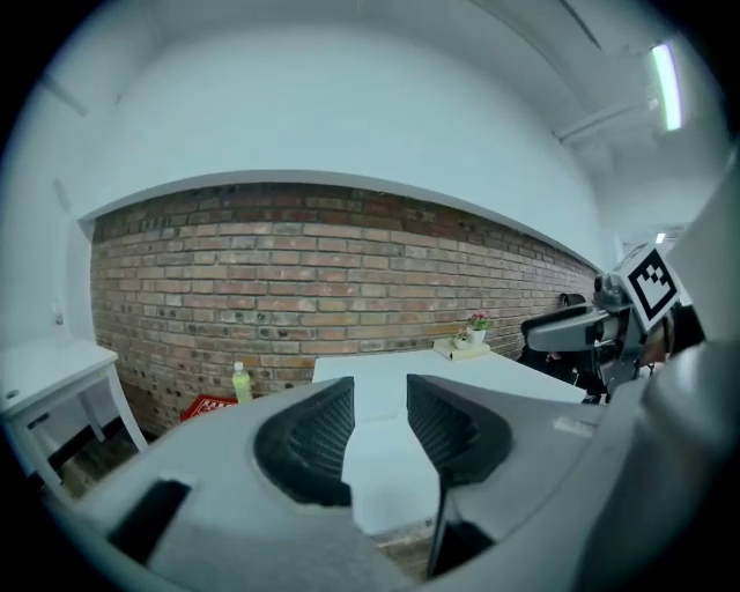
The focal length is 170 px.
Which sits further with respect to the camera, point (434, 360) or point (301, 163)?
point (434, 360)

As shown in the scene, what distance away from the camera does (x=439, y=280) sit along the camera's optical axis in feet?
2.604

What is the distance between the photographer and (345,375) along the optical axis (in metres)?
0.557

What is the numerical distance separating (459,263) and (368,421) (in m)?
0.782

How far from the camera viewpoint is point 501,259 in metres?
0.899

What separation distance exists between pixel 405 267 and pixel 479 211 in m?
0.463

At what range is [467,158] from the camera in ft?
2.055

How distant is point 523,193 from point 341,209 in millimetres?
1012

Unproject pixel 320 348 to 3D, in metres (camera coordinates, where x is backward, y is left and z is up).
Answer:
(-0.675, 0.219, -0.224)

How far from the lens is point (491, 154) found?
2.165ft

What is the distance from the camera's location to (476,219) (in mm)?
831

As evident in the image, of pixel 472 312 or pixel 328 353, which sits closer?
pixel 328 353

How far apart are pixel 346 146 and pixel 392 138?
18.9 cm

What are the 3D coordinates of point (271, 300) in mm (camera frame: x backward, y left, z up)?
(-616, 399, -25)

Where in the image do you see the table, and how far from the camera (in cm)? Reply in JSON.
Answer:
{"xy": [382, 452], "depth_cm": 26.6}

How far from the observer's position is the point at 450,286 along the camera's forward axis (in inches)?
31.95

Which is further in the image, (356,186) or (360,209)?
(360,209)

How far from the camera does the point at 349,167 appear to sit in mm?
516
